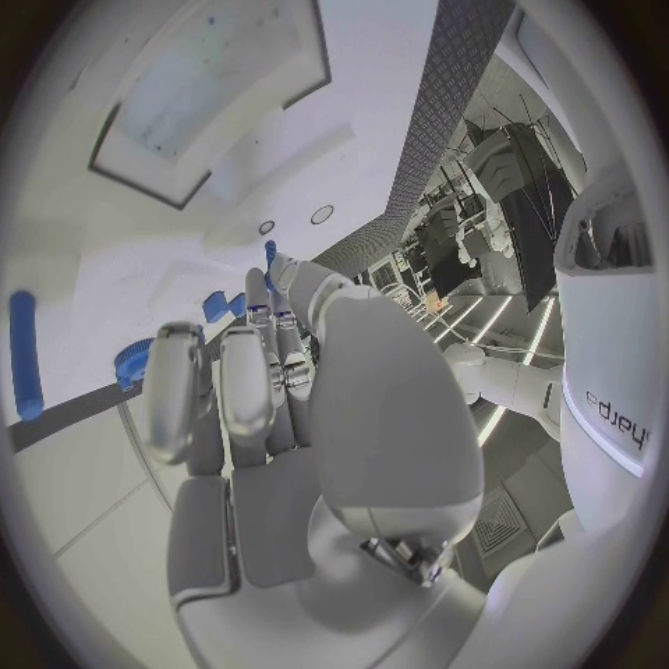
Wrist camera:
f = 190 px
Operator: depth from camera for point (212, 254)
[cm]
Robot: About 11.2 centimetres
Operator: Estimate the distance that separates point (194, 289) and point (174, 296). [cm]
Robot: About 1.7 centimetres
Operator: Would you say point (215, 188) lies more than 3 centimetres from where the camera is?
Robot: Yes
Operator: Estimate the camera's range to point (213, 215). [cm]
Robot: About 8.4 centimetres
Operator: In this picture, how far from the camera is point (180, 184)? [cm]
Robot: About 4.5 centimetres
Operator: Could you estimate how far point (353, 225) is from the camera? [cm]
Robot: About 20.0 centimetres
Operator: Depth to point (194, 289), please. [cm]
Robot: About 13.1 centimetres
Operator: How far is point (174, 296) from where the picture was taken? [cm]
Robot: About 12.0 centimetres
